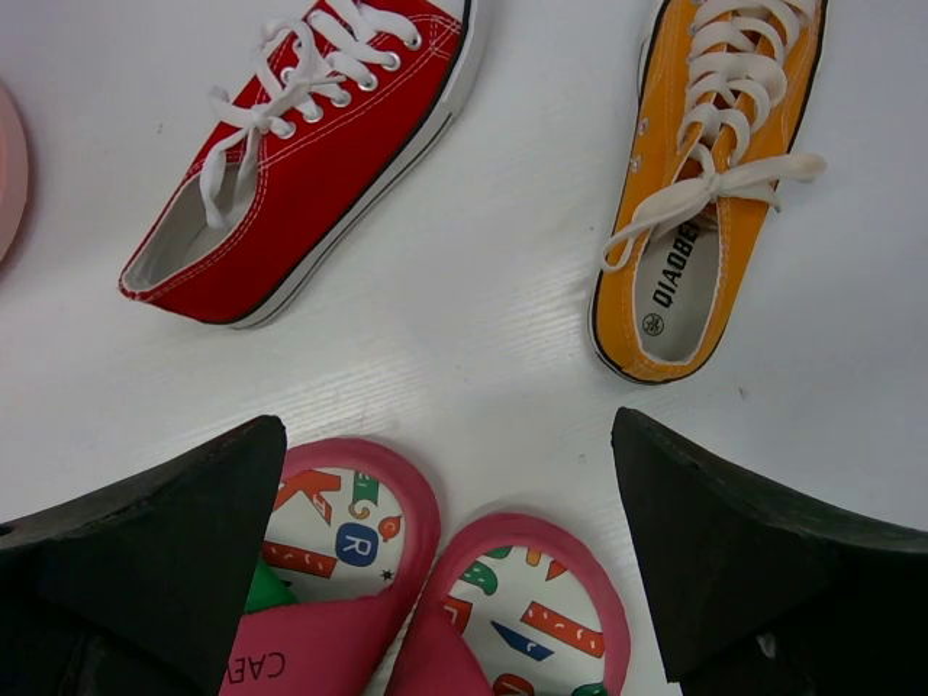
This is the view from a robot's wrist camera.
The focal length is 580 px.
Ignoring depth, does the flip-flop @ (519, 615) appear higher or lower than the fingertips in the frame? Lower
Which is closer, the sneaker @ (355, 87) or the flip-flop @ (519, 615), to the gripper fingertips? The flip-flop
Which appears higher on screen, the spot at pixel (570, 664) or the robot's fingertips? The robot's fingertips
